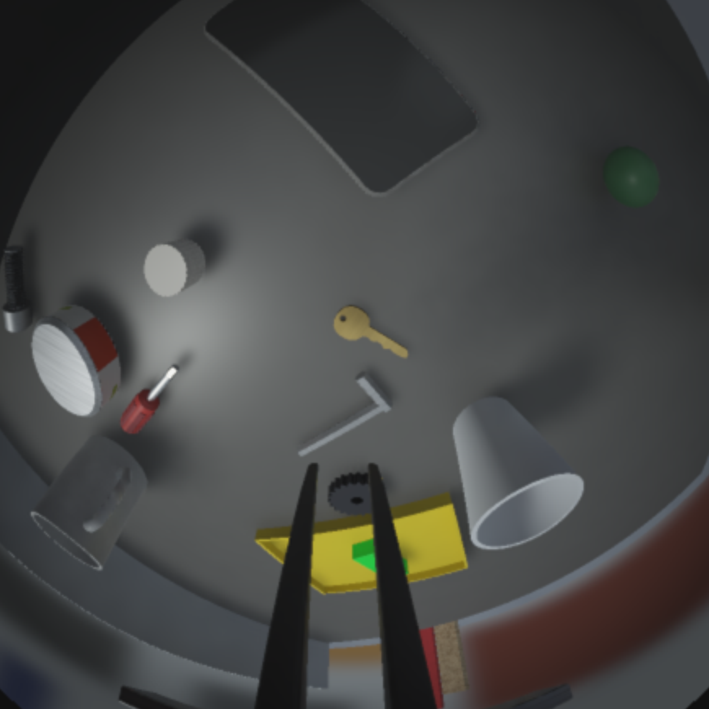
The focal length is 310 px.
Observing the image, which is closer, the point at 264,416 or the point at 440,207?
the point at 440,207

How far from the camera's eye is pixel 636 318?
0.175 m

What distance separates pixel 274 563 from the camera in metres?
0.318

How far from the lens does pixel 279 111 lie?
0.123 metres

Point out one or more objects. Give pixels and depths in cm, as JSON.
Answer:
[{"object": "cap", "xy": [173, 266], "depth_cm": 13.7}, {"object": "hex key", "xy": [354, 418], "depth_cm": 20.1}, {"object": "can", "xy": [77, 359], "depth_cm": 14.9}, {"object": "screwdriver", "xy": [145, 405], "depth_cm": 18.5}, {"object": "phone", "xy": [344, 75], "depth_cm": 10.8}, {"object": "cup", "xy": [507, 470], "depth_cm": 13.7}]

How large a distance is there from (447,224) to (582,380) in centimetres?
16.8

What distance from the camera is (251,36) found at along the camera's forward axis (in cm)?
9.3

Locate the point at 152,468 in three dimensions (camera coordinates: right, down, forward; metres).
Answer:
(-0.197, 0.113, 0.242)

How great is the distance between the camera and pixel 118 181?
0.432 feet

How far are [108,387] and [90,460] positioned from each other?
0.100 m

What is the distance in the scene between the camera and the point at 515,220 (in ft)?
0.488

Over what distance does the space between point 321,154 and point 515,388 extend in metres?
0.196

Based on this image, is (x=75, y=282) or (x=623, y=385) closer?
(x=75, y=282)

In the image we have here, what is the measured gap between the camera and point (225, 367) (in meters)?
0.190

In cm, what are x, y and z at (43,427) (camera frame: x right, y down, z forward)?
(-38.1, 9.6, 23.2)

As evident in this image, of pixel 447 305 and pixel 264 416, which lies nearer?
pixel 447 305

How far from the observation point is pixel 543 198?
0.464 ft

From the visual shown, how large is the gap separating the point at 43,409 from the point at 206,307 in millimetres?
284
